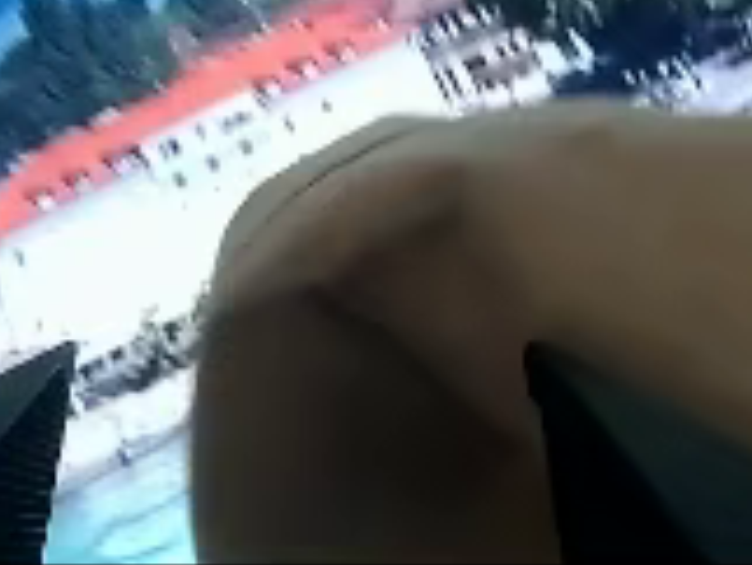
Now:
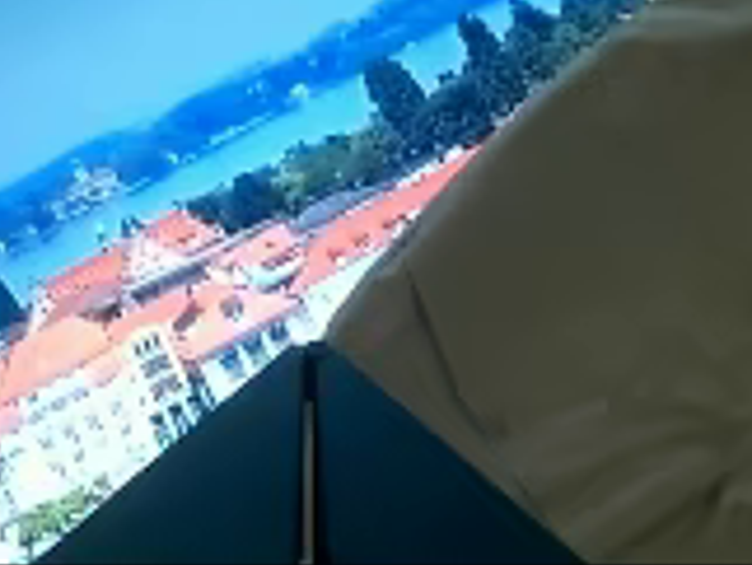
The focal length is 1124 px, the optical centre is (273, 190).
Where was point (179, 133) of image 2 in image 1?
out of view
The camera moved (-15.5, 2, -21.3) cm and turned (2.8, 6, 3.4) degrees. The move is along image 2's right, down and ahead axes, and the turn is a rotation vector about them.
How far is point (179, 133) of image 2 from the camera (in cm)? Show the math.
Match in image 1: out of view, so can't triangulate
Estimated depth ≈ 57.9 cm
